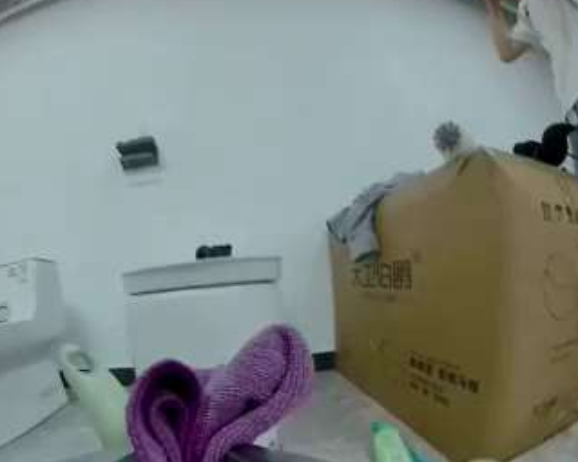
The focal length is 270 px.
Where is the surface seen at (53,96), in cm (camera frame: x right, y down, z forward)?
(-112.2, -80.7, 109.4)

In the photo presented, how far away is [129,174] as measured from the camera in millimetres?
1112

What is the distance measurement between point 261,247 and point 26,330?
0.969 metres

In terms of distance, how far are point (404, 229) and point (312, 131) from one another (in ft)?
2.520

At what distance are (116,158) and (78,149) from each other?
0.214 m

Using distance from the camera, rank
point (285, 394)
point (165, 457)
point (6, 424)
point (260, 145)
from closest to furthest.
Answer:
1. point (165, 457)
2. point (285, 394)
3. point (6, 424)
4. point (260, 145)

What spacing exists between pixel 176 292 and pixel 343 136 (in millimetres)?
1213

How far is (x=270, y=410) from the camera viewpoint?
0.270ft

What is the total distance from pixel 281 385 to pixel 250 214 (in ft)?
3.732

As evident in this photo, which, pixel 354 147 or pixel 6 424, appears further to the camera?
pixel 354 147

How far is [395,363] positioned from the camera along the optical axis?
755 millimetres

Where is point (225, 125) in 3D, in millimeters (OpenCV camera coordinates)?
(-264, -486, 1253)

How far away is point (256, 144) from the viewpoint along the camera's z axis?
1.269 metres

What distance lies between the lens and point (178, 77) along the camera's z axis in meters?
1.253

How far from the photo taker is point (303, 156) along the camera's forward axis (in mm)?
1311

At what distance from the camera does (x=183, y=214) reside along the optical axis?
113.9 cm

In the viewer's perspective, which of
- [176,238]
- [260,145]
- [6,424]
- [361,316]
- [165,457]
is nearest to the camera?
[165,457]

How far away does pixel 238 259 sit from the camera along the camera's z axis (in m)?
0.413

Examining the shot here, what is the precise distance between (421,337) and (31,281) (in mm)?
1213

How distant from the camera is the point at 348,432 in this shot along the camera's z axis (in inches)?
25.07

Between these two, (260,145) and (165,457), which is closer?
(165,457)

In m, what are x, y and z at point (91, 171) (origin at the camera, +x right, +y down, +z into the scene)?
(-0.867, -0.334, 1.073)
